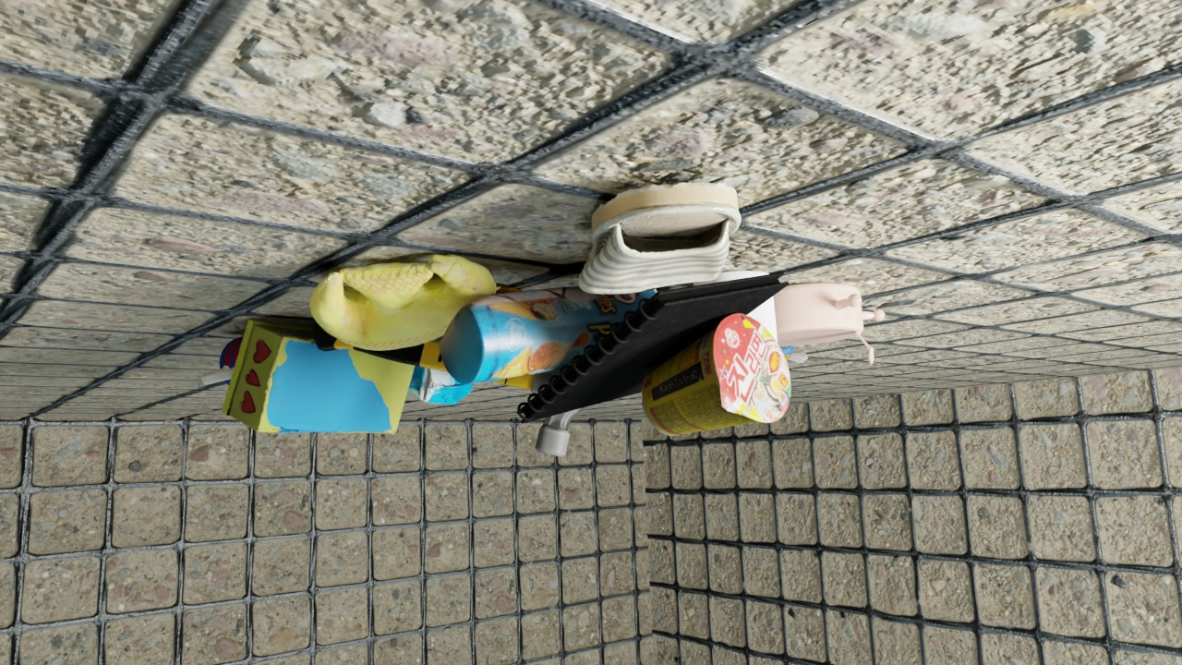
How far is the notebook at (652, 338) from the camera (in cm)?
77.4
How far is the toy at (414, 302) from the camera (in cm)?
77.7
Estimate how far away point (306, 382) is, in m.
1.017
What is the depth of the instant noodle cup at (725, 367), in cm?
77.8
